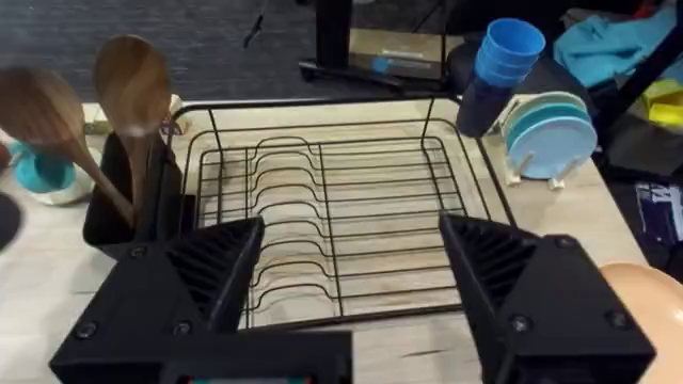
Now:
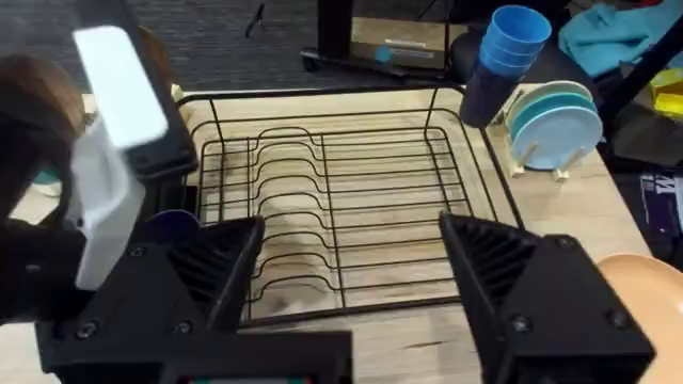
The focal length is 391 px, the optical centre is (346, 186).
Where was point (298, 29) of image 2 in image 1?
[296, 39]
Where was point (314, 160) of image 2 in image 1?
[312, 169]
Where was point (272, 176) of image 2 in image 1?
[271, 185]
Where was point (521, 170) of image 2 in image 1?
[517, 179]
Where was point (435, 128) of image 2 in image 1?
[432, 138]
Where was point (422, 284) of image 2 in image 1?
[419, 292]
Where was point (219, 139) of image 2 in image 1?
[217, 148]
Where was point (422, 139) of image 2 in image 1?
[419, 148]
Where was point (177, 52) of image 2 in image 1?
[176, 62]
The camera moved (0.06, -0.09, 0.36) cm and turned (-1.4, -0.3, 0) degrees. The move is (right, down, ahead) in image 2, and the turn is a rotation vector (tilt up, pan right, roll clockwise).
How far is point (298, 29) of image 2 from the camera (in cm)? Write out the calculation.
In image 1: (296, 39)
Lens distortion: small
With the camera's turn undone = (296, 39) rotated by (1.4, 0.3, 0) degrees = (298, 28)
Disparity in y = 28 - 29 = -1 px, too small to triangulate
Depth by eye ≈ 223.3 cm
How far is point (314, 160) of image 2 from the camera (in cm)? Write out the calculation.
In image 1: (312, 169)
Lens distortion: small
With the camera's turn undone = (312, 169) rotated by (1.4, 0.3, 0) degrees = (314, 159)
Disparity in y = 159 - 160 = -1 px, too small to triangulate
Depth by eye ≈ 59.0 cm
